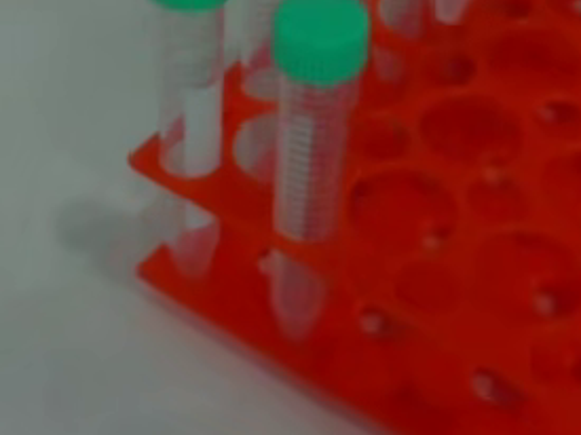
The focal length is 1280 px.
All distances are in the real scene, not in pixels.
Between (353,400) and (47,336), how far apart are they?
8.6 cm

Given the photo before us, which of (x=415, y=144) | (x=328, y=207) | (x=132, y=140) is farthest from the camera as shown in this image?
(x=132, y=140)

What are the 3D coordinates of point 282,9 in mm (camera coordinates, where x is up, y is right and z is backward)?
(44, -2, -272)

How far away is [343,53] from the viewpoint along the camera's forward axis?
268mm

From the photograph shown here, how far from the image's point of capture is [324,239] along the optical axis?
0.316m

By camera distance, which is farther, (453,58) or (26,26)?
(26,26)

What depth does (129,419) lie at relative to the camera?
13.15 inches

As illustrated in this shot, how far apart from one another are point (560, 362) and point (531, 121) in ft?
0.278

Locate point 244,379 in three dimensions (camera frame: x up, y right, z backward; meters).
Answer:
(-0.044, -0.012, -0.345)

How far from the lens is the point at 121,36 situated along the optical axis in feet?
1.427

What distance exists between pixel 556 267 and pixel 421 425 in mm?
53

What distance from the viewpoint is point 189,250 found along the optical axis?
34.6 cm

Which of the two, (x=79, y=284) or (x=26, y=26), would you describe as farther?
(x=26, y=26)

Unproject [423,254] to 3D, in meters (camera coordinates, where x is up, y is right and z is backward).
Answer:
(-0.009, 0.033, -0.317)

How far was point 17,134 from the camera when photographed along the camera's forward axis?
401 mm

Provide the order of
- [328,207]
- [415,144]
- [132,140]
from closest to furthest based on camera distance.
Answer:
[328,207] < [415,144] < [132,140]

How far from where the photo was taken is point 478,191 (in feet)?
1.126

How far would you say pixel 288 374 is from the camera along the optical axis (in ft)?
1.137

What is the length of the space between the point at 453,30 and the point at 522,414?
4.80 inches

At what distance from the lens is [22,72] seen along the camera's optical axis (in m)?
0.421

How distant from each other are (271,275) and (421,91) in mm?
79

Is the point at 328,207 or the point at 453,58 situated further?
the point at 453,58

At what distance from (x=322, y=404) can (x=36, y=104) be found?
14.3 cm
